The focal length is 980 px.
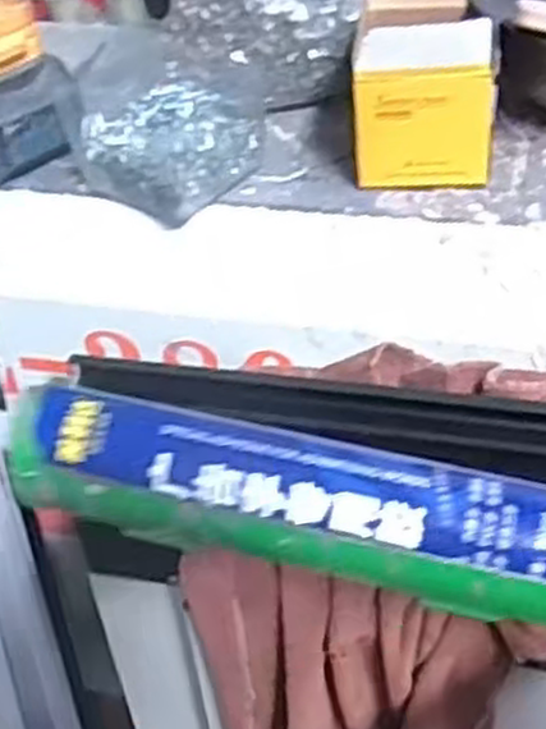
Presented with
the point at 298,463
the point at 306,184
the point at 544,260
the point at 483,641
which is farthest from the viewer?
the point at 306,184

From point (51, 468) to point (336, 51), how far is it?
0.398 meters

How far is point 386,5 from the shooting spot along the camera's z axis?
0.666 meters

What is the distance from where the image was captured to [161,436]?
37.0cm

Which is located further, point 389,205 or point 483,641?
point 389,205

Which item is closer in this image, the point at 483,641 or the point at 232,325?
the point at 483,641

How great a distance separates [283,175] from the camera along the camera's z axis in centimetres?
65.3

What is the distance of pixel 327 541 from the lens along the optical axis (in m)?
0.358

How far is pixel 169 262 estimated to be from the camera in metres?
0.652

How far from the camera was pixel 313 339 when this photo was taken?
635mm

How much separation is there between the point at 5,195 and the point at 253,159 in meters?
0.166

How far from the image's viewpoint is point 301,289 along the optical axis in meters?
0.624

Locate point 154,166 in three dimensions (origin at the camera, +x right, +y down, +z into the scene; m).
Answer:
(-0.071, -0.117, 0.605)

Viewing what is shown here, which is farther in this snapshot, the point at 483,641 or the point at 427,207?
the point at 427,207

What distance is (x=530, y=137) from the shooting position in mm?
658

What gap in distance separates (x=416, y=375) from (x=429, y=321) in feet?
0.113

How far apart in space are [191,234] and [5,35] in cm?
16.5

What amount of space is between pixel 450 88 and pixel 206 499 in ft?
1.069

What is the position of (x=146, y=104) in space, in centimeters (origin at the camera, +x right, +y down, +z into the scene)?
(-8.2, -16.8, 66.5)

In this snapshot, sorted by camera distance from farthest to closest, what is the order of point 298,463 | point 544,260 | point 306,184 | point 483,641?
point 306,184 > point 544,260 > point 483,641 > point 298,463

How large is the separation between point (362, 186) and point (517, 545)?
32.7 cm

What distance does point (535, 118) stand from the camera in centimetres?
67.2

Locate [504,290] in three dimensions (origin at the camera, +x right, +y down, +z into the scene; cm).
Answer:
(13.8, -4.3, 58.8)
